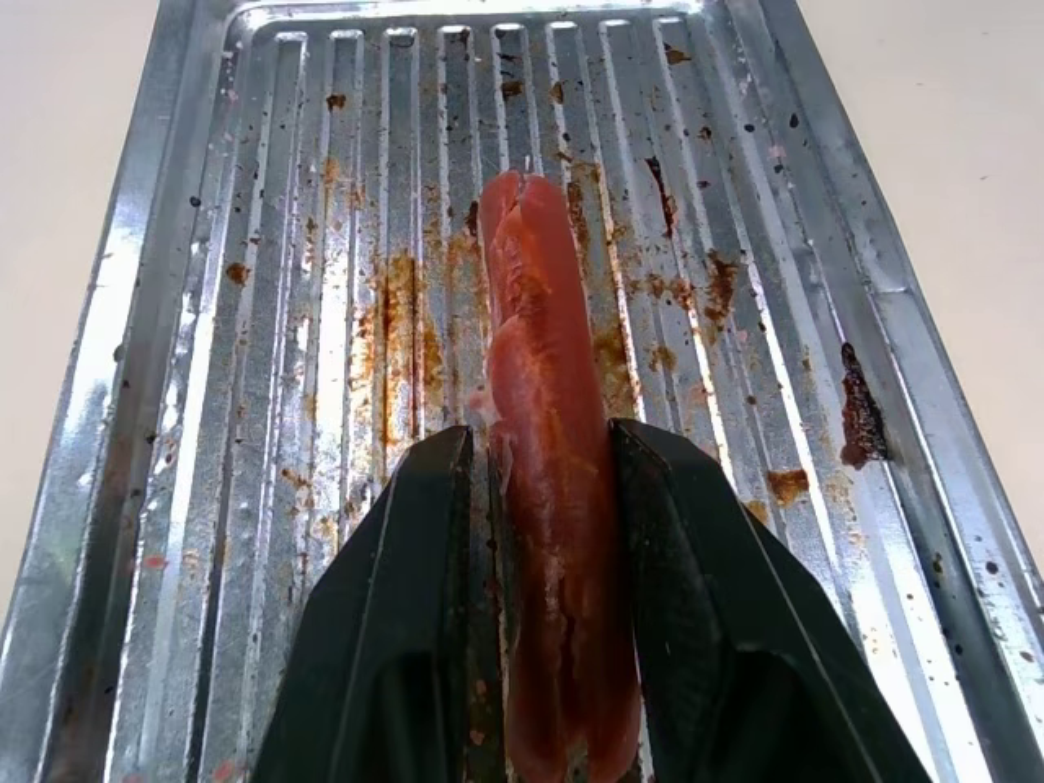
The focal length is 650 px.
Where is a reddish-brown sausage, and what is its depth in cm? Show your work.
Pixel: (545, 424)
Endpoints: (501, 479), (614, 473)
Size in the image = √((614 − 501)² + (479 − 473)²) = 113 px
Actual size ≈ 1.5 cm
Distance = focal length × actual size / size in the image = 650 × 1.5 / 113 = 8.6 cm
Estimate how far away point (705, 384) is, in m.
0.116
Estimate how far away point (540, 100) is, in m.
0.144
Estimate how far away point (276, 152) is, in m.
0.136
